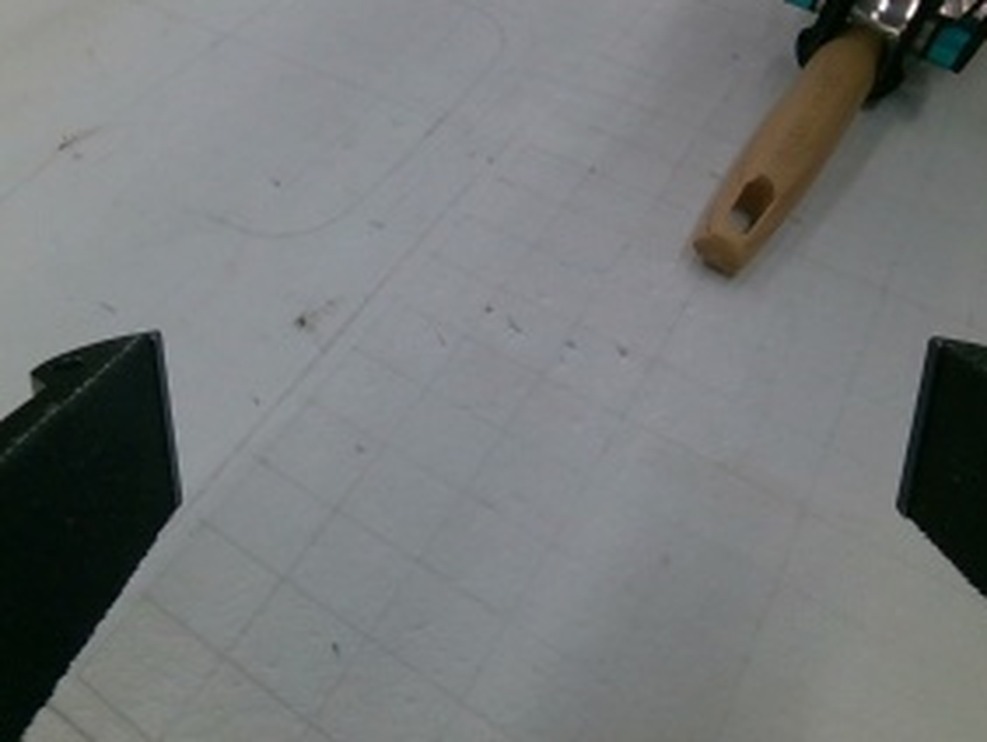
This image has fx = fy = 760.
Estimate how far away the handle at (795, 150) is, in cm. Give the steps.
True span ≈ 2.2 cm
Edge pixels: (762, 129), (820, 167)
Span in pixels = √((820 - 762)² + (167 - 129)²) = 69 px
Depth = focal length · true span / span in pixels = 760 · 2.2 / 69 = 24.2 cm
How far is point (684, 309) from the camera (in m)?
0.219
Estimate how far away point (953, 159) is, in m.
0.259
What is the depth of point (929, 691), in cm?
15.9
